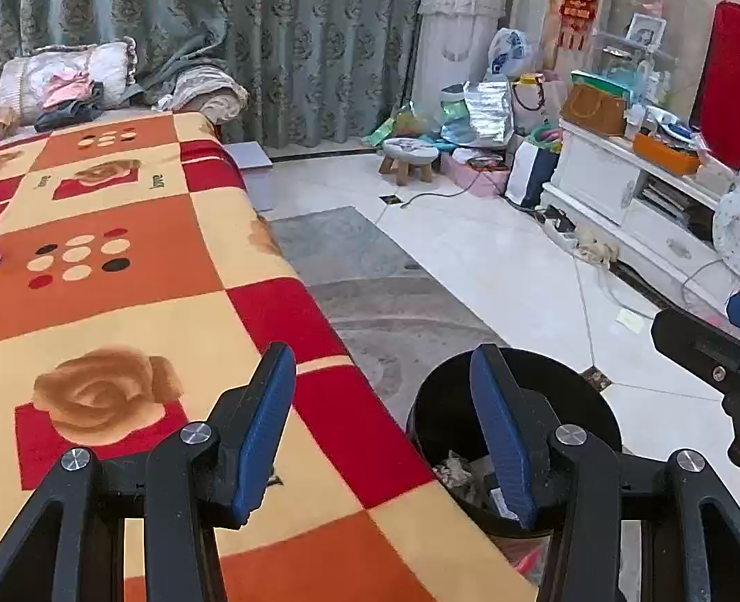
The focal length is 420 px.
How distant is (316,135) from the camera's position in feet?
7.321

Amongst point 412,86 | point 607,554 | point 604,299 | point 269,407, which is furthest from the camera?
point 412,86

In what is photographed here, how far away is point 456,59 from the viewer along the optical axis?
2.022 m

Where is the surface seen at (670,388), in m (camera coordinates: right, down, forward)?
(0.889, 0.291, 1.022)

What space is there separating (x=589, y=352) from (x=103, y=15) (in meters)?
2.200

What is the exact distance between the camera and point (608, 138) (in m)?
1.381

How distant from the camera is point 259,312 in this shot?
408 mm

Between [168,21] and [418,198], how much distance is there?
1.389m

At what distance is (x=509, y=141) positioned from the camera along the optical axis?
1.926 m

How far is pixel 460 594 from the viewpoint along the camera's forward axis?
21.7cm

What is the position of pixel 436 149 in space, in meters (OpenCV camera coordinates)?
(0.317, -0.723, 1.925)

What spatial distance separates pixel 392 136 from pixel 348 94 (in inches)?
15.64

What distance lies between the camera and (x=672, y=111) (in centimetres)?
140.6

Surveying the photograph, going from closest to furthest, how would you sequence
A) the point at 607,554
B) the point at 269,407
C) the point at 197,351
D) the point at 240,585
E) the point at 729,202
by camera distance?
the point at 607,554 → the point at 269,407 → the point at 240,585 → the point at 197,351 → the point at 729,202

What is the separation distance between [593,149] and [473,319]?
924 millimetres

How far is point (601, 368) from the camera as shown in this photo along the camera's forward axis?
3.547ft

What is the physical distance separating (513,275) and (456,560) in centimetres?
128.5

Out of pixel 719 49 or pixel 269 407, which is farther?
pixel 719 49

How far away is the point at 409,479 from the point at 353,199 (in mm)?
1566

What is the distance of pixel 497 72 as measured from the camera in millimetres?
1909

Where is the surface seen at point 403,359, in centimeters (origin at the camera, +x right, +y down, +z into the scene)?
(8.3, 14.7, 105.3)

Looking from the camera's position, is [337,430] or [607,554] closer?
[607,554]

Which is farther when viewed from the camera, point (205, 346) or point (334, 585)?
point (205, 346)
